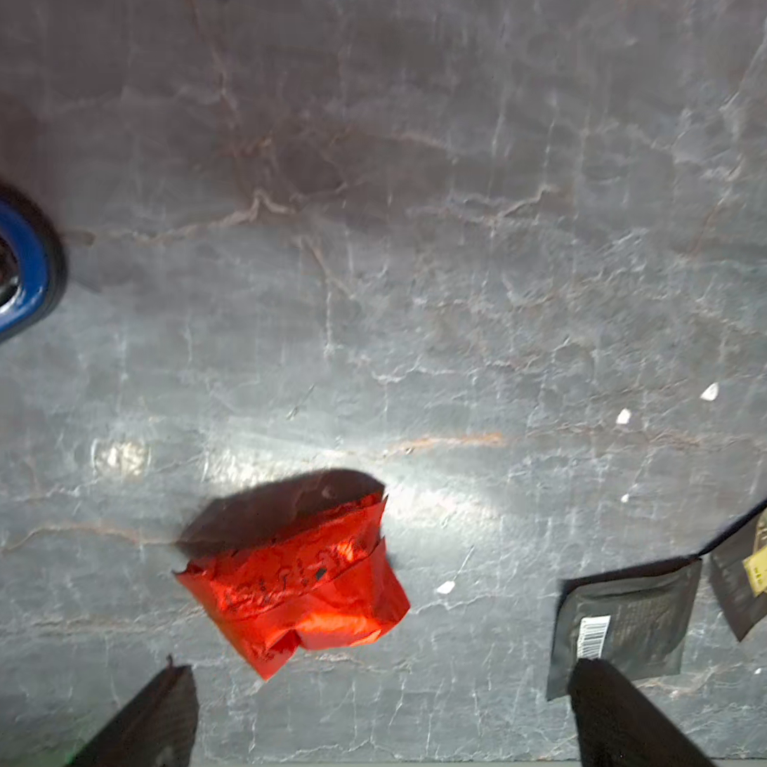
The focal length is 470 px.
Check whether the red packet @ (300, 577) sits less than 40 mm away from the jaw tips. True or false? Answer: False.
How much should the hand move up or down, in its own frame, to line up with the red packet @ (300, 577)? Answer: Down: 40 mm.
